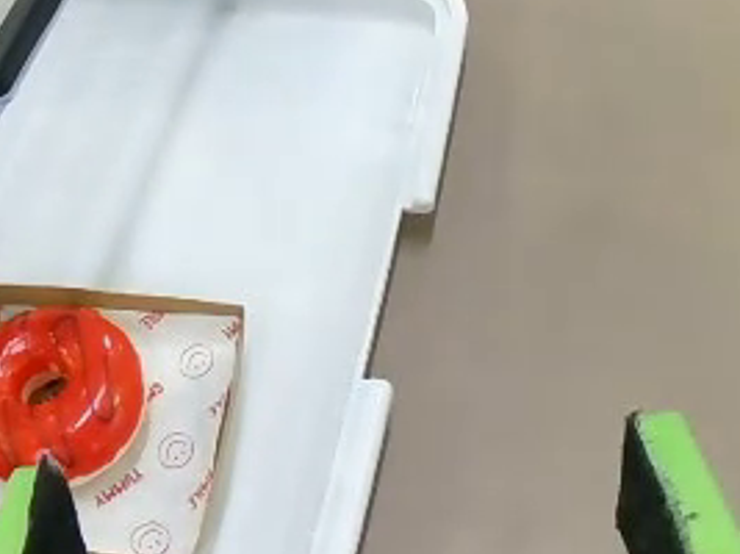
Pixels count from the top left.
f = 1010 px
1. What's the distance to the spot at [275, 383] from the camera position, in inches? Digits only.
18.8
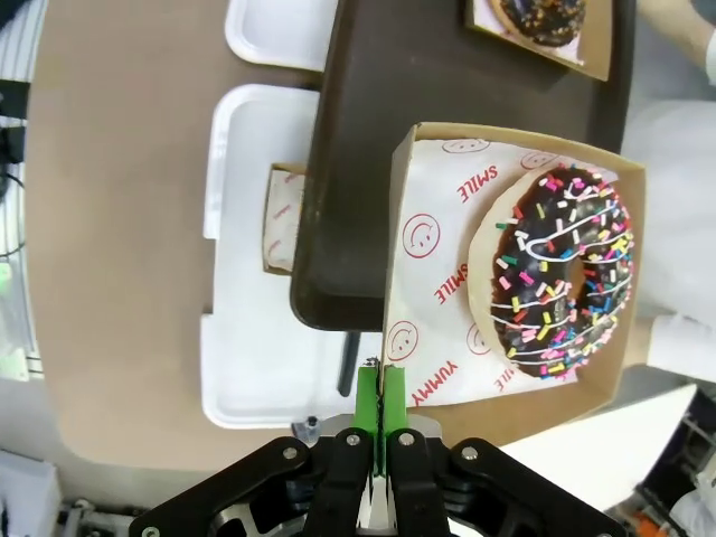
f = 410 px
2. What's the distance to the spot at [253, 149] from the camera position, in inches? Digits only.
17.3
